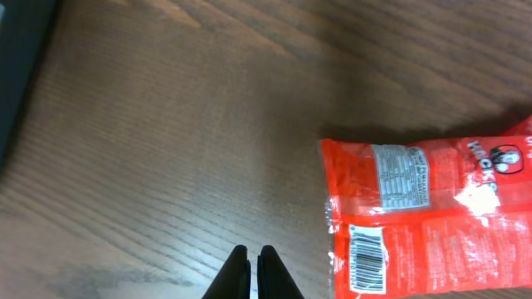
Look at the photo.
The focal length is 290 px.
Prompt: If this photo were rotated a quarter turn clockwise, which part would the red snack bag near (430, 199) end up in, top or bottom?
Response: bottom

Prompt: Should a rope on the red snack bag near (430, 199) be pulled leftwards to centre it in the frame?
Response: yes

